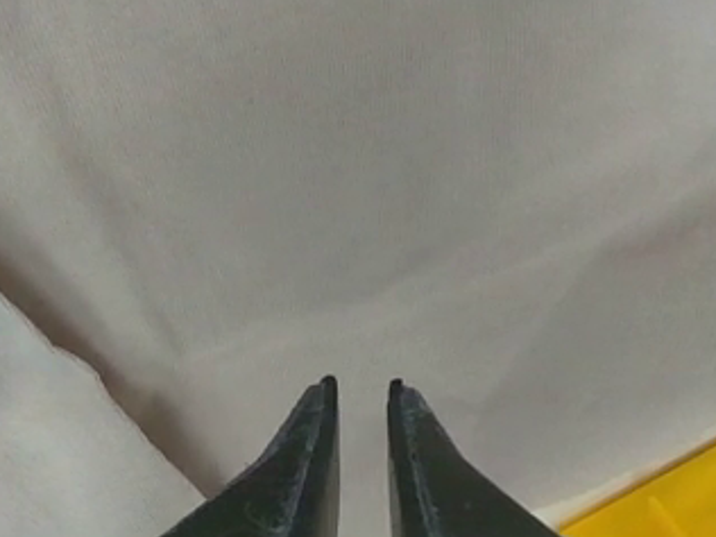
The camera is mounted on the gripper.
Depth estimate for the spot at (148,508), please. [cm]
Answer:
It's about 18.5 cm away.
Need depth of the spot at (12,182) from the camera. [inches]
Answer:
5.2 in or so.
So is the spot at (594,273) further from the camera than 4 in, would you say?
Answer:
yes
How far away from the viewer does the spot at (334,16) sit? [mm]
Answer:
I'd say 136 mm.
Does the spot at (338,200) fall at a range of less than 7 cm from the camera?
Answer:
no
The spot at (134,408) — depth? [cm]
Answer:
Approximately 16.8 cm.
